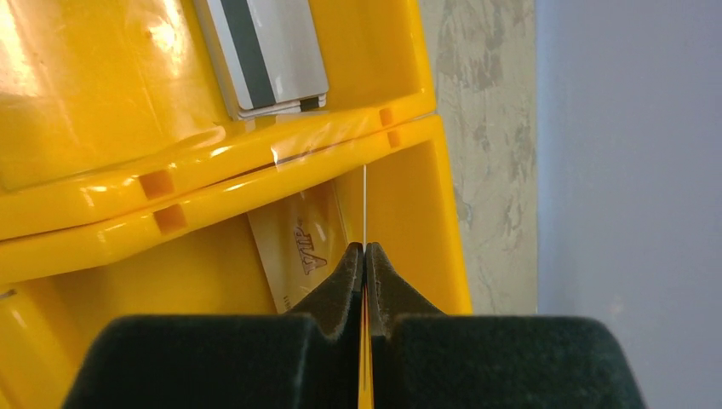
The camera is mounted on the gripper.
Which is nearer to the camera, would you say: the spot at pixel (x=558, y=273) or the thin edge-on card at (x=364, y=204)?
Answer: Going with the thin edge-on card at (x=364, y=204).
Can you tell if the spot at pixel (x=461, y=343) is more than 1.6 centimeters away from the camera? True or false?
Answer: True.
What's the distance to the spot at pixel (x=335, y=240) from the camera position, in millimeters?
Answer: The spot at pixel (x=335, y=240) sits about 219 millimeters away.
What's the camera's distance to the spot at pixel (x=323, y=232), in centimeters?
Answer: About 21.4 centimeters from the camera.
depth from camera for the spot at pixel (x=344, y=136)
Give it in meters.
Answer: Roughly 0.134 meters from the viewpoint.
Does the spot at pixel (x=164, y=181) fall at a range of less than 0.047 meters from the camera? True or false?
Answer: False.
